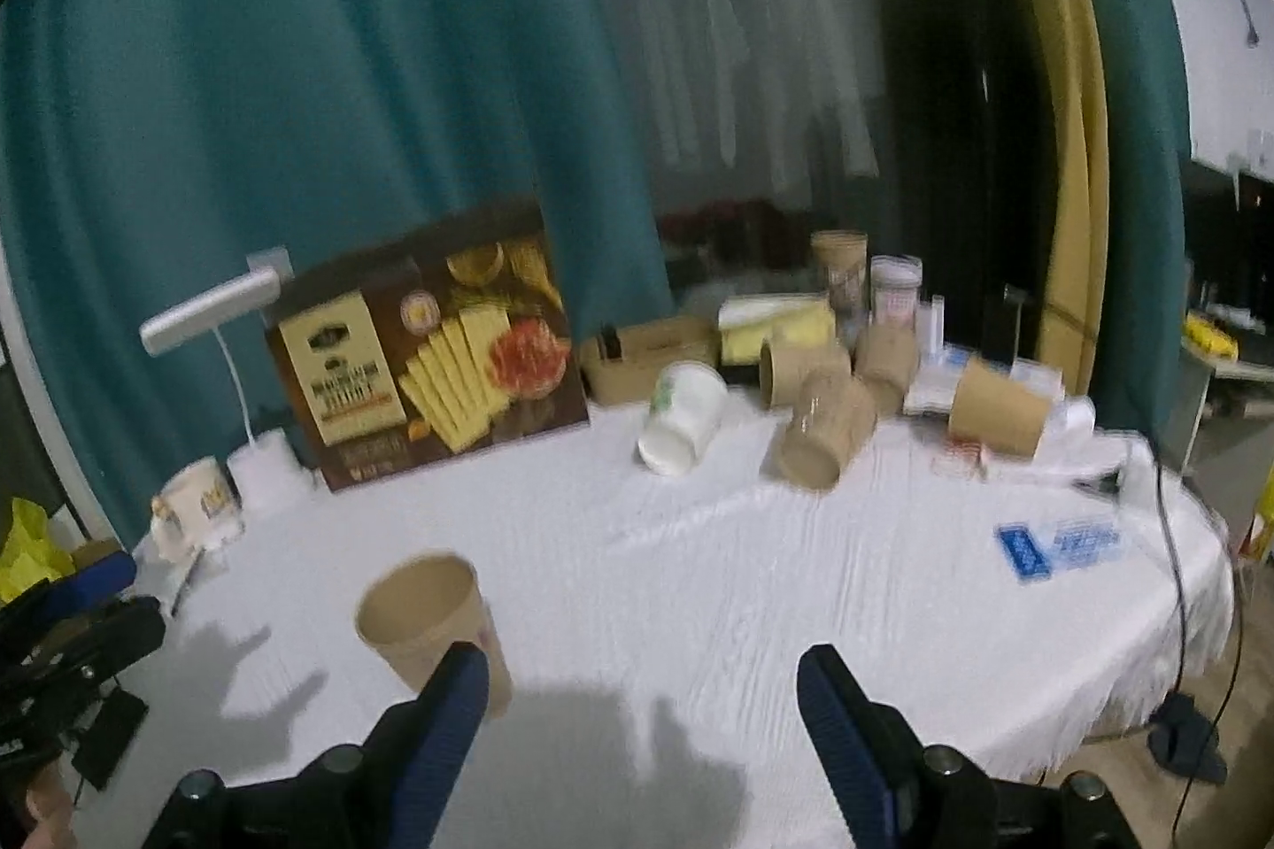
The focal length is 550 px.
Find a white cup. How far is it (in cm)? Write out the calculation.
Position in the image: (687, 402)
Opposite edges: (665, 475), (701, 363)
Apparent span = √((701 − 665)² + (475 − 363)²) = 118 px
Real span ≈ 11.4 cm
Distance = focal length × real span ÷ apparent span = 550 × 11.4 ÷ 118 = 53.1 cm
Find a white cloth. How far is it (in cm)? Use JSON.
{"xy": [648, 794], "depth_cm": 24.3}
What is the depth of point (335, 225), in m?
0.538
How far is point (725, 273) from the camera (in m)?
0.968
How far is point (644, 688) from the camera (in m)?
0.309
